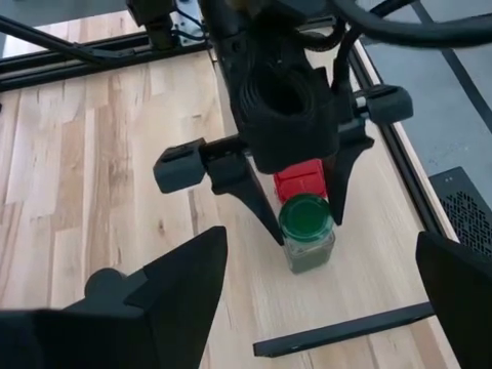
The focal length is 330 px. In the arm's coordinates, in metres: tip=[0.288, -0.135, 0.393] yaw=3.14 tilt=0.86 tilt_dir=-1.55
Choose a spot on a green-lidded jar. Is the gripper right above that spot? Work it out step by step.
Green-lidded jar: at (305, 218)
Spot straight below the gripper: (311, 328)
Gap right in the image ~ -0.004 m
Gap up in the image ~ 0.073 m
Image right, in the arm's axes = (cos(yaw), sin(yaw)) = (cos(3.14), sin(3.14)) = (-1.000, 0.002)
Image up, in the arm's axes = (-sin(yaw), cos(yaw)) = (-0.002, -1.000)
Move = gap right * image right + gap up * image up = -0.004 * (-1.000, 0.002) + 0.073 * (-0.002, -1.000) = (0.004, -0.073) m
New position = tip + move = (0.288, -0.135) + (0.004, -0.073) = (0.292, -0.208) m
Distance to move = sqrt(0.004**2 + (-0.073)**2) = 0.073 m
Lined up (within 0.02 m)? 0.073 >= 0.02, so no
